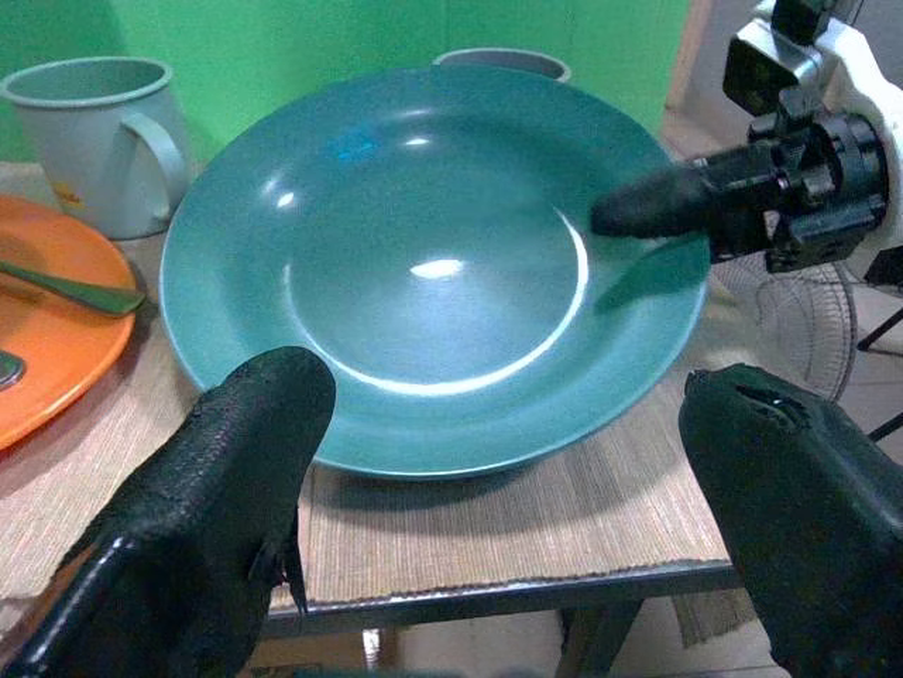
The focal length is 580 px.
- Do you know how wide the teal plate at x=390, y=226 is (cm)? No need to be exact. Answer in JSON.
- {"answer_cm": 21}
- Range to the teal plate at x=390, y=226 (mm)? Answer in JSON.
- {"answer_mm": 275}
